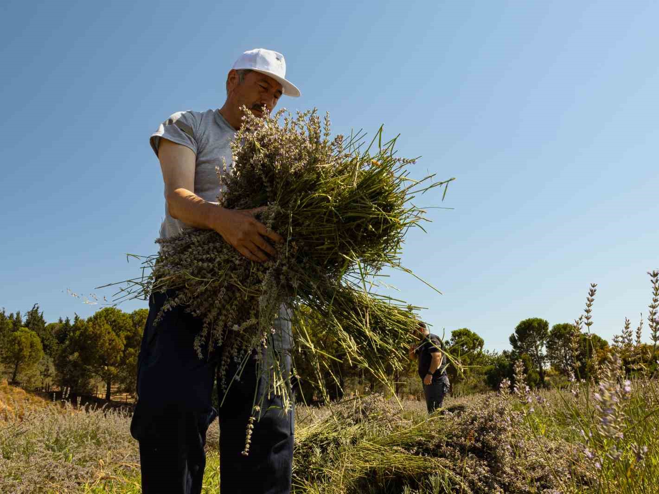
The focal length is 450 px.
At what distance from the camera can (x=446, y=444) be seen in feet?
9.70

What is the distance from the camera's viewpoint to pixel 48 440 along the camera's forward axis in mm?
3856

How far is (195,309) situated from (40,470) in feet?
8.33

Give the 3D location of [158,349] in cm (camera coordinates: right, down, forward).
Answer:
(-59, 35, 154)

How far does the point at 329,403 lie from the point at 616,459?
909mm

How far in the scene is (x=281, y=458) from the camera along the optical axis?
5.67 ft

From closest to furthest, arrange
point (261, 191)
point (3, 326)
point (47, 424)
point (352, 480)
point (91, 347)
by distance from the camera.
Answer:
point (261, 191), point (352, 480), point (47, 424), point (91, 347), point (3, 326)

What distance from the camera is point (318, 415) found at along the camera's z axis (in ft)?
16.8

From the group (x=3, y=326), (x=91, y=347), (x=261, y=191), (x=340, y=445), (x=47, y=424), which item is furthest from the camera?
(x=3, y=326)

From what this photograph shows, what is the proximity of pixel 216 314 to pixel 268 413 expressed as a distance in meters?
0.44

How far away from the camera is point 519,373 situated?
2110 millimetres

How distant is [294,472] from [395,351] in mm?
1872

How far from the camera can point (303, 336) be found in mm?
1637

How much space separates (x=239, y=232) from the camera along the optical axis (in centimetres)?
150

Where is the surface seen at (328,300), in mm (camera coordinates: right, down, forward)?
(-6, 198, 1636)

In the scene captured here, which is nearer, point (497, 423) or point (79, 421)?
point (497, 423)

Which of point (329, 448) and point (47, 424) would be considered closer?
point (329, 448)

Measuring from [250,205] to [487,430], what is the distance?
222cm

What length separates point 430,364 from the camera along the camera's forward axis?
5987 millimetres

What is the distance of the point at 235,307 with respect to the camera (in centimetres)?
156

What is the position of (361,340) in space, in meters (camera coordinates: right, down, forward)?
(0.12, 0.36, 1.73)

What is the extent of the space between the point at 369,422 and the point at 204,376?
2.63 m

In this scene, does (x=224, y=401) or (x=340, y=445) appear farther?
(x=340, y=445)
